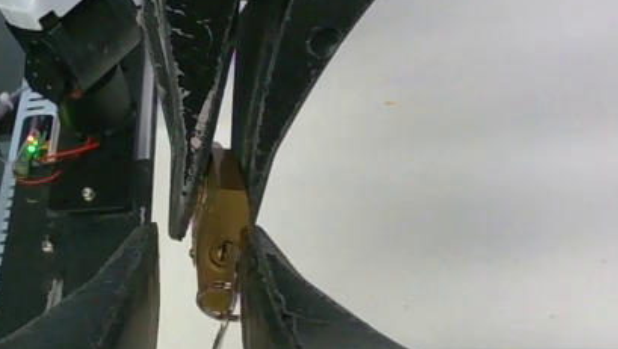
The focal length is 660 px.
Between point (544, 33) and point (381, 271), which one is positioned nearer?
point (381, 271)

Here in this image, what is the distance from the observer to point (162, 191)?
0.526 meters

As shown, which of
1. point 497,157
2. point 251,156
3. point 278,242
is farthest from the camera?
point 497,157

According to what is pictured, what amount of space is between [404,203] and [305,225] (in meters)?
0.078

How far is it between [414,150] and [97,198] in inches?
10.24

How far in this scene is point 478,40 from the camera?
24.15 inches

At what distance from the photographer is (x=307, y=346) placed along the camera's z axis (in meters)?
0.080

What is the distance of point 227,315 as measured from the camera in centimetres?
17.4

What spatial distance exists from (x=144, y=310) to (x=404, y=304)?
1.301 ft

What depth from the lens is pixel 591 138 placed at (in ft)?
1.822

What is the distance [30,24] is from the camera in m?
0.418

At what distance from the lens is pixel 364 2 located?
14.8 cm

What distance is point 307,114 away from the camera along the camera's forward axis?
1.867 feet

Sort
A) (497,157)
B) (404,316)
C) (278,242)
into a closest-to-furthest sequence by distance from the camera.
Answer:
1. (404,316)
2. (278,242)
3. (497,157)

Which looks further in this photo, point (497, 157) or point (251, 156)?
point (497, 157)

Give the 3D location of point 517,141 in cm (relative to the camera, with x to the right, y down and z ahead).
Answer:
(16.3, -2.7, 55.3)

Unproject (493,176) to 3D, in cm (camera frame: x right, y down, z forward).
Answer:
(14.0, 0.1, 53.5)

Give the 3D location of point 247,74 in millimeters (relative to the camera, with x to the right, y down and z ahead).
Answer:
(-17, -27, 173)

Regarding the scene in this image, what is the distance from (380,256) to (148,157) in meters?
0.207

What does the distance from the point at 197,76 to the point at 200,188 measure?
0.123ft

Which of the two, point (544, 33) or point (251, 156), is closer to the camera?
point (251, 156)

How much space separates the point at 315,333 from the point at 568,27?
0.600m

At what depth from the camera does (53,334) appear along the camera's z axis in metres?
0.081
